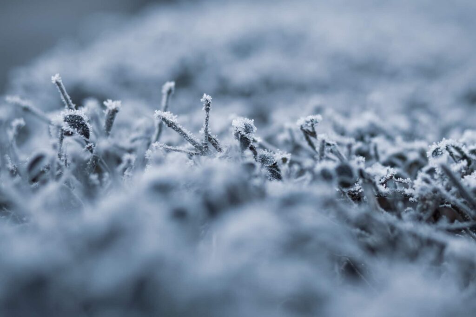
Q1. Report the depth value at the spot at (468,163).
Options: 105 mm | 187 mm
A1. 187 mm

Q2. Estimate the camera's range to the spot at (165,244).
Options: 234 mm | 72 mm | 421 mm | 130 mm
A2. 130 mm

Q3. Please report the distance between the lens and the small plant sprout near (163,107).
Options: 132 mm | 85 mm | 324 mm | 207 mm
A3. 207 mm

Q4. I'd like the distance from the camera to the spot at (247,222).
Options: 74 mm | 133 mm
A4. 133 mm

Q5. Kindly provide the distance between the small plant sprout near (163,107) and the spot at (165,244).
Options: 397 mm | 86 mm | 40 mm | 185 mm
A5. 86 mm

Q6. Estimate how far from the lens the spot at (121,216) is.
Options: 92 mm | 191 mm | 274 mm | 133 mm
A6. 133 mm

